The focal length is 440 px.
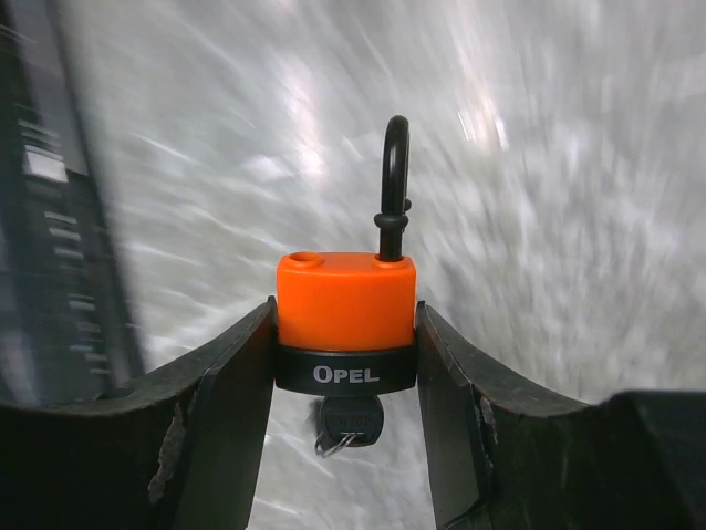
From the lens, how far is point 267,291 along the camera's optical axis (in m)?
0.280

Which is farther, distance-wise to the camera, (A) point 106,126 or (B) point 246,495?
(A) point 106,126

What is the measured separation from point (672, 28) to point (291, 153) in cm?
21.1

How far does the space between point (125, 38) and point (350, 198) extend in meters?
0.180

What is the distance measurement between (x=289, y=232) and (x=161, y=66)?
0.134 m

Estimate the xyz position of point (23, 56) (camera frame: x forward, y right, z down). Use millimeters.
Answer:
(296, -224, -141)

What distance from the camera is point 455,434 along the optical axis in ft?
0.250

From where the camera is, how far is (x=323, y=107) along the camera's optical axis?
0.842 feet

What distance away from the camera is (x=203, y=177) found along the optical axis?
27.9 centimetres

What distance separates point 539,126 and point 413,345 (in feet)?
0.531

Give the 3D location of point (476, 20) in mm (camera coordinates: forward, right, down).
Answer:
(233, 67, -133)

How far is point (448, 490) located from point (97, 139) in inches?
12.20

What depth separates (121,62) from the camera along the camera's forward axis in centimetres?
28.1

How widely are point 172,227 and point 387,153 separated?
20.7cm

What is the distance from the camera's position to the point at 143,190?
0.289 metres

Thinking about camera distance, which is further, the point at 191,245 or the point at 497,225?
the point at 191,245

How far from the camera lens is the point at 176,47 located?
0.271 meters

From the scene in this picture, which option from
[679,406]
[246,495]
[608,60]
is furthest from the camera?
[608,60]

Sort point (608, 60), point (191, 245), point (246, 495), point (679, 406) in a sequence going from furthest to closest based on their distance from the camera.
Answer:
point (191, 245) > point (608, 60) > point (246, 495) > point (679, 406)

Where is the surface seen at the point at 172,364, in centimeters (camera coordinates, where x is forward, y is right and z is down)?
(9.5, -3.9, 2.2)

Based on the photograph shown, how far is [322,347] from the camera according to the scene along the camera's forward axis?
0.131 m

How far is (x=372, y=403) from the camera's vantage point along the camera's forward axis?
153mm
